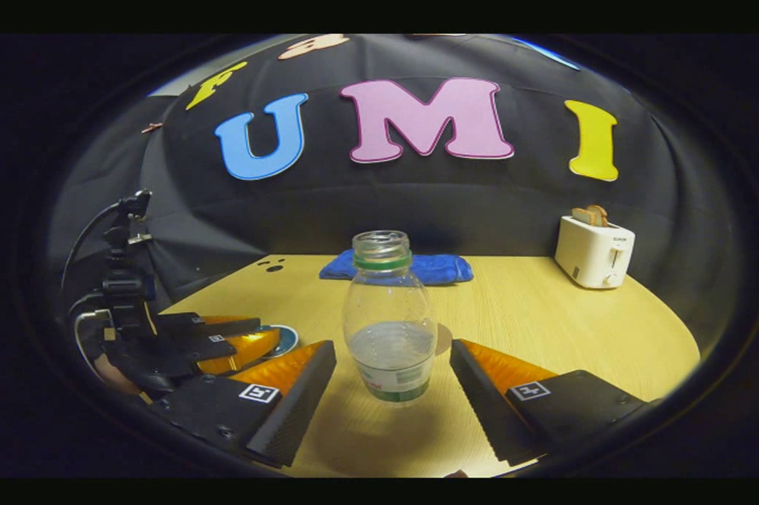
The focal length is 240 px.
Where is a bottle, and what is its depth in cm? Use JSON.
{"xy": [391, 329], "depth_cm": 15.6}
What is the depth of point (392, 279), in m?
0.154
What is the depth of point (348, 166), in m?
0.503
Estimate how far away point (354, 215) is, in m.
0.577
